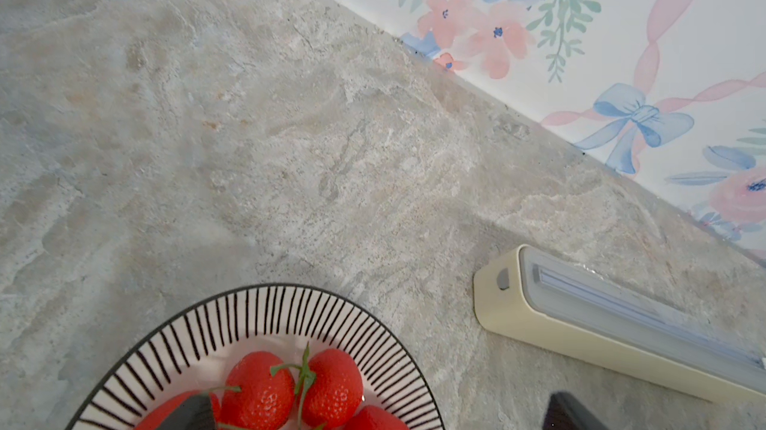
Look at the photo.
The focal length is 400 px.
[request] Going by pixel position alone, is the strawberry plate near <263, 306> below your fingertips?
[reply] no
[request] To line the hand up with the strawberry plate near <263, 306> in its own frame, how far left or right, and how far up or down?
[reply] 6.8 cm left, 7.8 cm down
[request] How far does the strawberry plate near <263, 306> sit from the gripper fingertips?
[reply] ~15.4 cm
